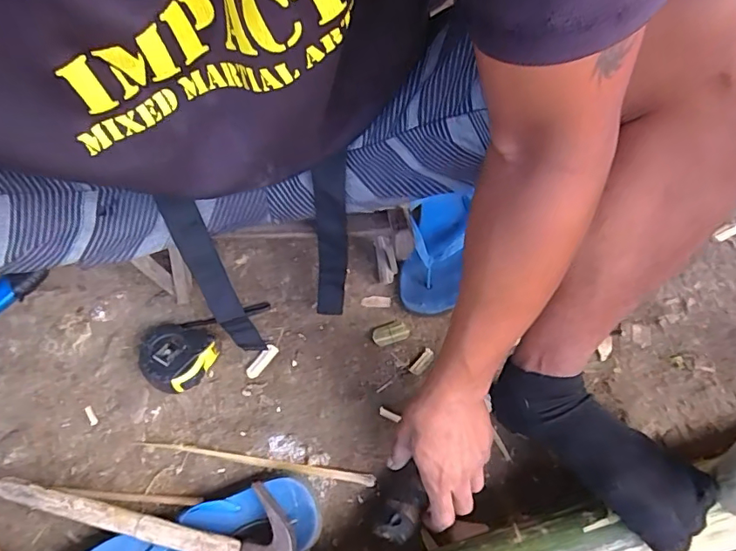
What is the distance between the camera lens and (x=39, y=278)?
0.69 metres

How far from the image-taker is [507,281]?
333 millimetres

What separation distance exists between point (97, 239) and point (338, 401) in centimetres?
32.0

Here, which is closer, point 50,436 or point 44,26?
point 44,26

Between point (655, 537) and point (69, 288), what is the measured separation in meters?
0.74

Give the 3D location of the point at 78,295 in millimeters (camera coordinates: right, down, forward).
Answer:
(-395, 27, 692)

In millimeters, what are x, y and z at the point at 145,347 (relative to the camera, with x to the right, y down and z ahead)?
(-266, 86, 607)

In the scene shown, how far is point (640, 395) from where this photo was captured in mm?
585

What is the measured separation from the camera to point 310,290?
694 millimetres

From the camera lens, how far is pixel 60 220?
0.41 m

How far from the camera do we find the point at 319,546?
0.53 m

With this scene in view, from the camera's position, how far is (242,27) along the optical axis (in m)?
0.24

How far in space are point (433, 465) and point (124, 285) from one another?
49.2 centimetres

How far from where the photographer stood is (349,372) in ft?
2.08

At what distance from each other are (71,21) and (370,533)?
509mm

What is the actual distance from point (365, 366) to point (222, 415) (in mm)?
181

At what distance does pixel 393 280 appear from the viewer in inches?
27.20

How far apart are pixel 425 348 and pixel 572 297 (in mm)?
251

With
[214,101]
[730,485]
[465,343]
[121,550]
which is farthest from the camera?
[121,550]

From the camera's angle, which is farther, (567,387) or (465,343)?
(567,387)

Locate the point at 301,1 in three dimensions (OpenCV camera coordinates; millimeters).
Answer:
(-29, -121, 224)

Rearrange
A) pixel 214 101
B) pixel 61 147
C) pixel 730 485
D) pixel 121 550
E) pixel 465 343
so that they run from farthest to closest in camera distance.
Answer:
pixel 121 550
pixel 730 485
pixel 465 343
pixel 214 101
pixel 61 147

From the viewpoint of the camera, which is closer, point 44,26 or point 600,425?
point 44,26
